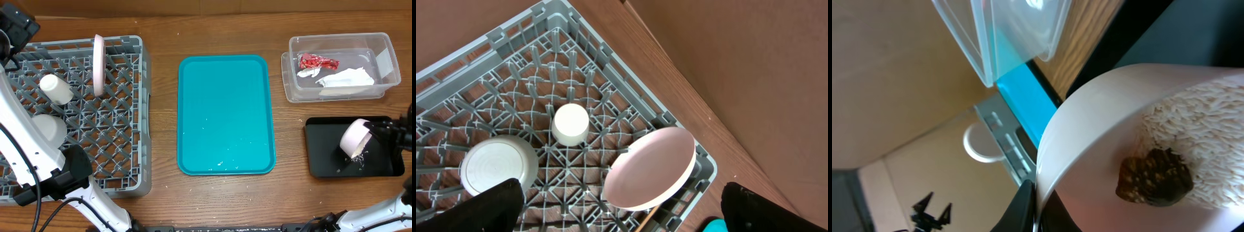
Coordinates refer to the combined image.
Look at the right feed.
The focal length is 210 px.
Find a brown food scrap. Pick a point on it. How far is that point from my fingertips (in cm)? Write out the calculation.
Where the fingertips would meet: at (1035, 192), depth ≈ 9.5 cm
Brown food scrap: at (1154, 178), depth ≈ 12.7 cm
Ahead = object depth − fingertip depth = 12.7 − 9.5 = 3.2 cm
Right of the fingertips ≈ 7.3 cm
Down from the fingertips ≈ 0.4 cm
Total distance = √(ahead² + right² + down²) = √(3.2² + 7.3² + 0.4²) = 8.0 cm
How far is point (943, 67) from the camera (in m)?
0.76
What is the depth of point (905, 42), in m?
0.58
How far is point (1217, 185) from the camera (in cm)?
11.8
